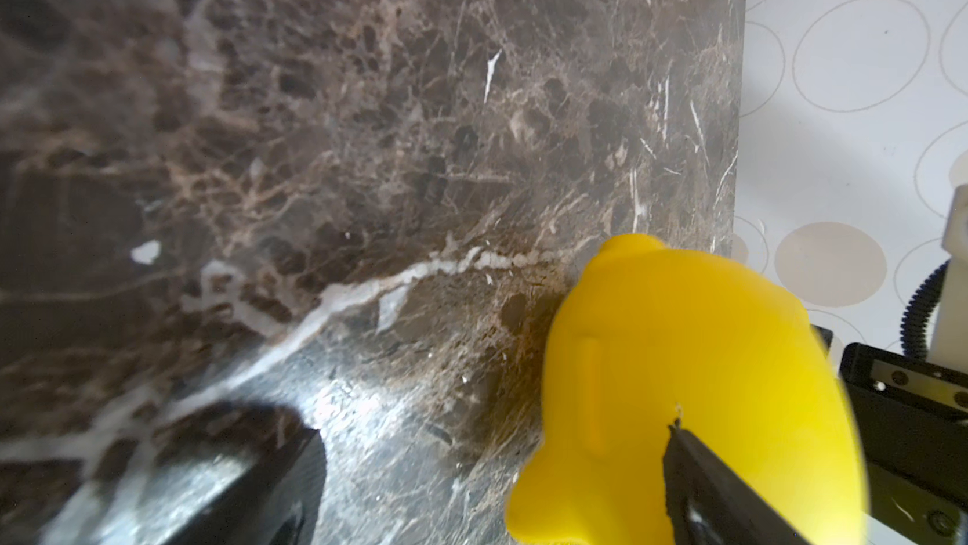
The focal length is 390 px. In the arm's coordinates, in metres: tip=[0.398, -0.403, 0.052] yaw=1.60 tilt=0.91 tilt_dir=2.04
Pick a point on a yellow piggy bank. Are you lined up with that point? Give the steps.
Yellow piggy bank: at (678, 335)
Where the gripper would land if lowered vertically: (404, 398)
Gap right in the picture: about 0.058 m
Gap up in the picture: about 0.016 m
Picture right, in the arm's axes = (cos(yaw), sin(yaw)) = (cos(1.60), sin(1.60)) = (-0.029, 1.000)
Picture up, in the arm's axes = (-sin(yaw), cos(yaw)) = (-1.000, -0.029)
Move = gap right * picture right + gap up * picture up = 0.058 * (-0.029, 1.000) + 0.016 * (-1.000, -0.029) = (-0.018, 0.058) m
Target = tip + move = (0.398, -0.403) + (-0.018, 0.058) = (0.380, -0.345) m
Distance to move = sqrt((-0.018)^2 + 0.058^2) = 0.061 m
Lined up (within 0.02 m)? 0.061 >= 0.02, so no
